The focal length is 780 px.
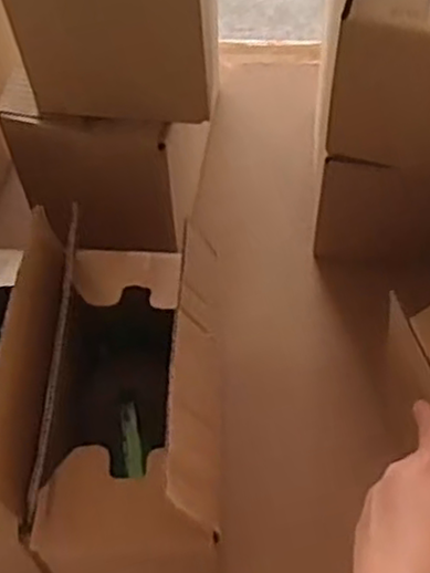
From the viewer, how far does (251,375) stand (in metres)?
0.636

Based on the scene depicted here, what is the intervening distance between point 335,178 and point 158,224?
14.4 cm

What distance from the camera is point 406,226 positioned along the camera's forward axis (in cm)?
62.1

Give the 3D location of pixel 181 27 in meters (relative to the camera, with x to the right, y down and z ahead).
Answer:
(-0.022, -0.172, 0.510)

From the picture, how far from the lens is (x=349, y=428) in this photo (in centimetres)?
63.2

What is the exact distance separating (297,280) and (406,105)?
217 mm

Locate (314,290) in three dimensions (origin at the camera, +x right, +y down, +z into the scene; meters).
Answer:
(0.089, 0.003, 0.695)

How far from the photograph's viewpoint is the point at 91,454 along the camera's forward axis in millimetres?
452

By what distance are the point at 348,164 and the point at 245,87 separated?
0.251 m

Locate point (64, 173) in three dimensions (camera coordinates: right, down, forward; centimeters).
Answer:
(-11.7, -8.9, 61.1)

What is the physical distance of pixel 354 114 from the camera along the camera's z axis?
21.57 inches

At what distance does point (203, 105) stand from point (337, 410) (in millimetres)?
267

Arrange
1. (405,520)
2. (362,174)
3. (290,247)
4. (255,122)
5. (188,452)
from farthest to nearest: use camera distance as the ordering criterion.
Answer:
1. (255,122)
2. (290,247)
3. (362,174)
4. (188,452)
5. (405,520)

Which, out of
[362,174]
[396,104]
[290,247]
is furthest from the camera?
[290,247]

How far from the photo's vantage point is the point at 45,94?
576 mm

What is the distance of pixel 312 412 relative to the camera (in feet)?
2.074

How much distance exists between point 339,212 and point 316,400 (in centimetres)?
15.5

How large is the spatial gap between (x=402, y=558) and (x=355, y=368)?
1.032 feet

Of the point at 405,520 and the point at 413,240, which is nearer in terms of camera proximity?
the point at 405,520

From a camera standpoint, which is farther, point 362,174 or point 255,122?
point 255,122

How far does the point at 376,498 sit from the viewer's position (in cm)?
38.2

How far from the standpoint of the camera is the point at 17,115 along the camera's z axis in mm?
596

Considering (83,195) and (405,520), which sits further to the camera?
(83,195)
